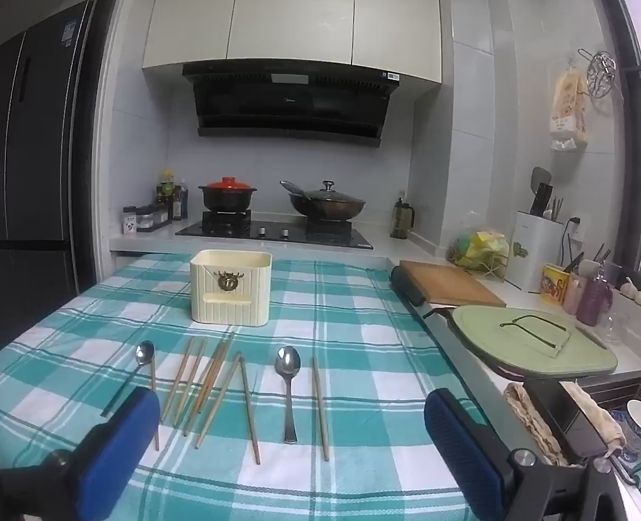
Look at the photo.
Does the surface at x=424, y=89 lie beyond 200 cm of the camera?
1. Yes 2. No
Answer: 2.
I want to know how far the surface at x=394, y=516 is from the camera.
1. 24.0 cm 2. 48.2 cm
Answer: 1.
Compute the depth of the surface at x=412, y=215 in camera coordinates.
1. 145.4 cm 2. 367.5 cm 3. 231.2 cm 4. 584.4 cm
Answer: 1.
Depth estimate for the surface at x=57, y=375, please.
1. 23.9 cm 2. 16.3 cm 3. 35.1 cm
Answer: 3.
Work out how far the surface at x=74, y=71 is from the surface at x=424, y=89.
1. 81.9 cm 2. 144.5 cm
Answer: 2.
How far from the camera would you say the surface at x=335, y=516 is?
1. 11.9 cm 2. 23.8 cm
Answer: 2.
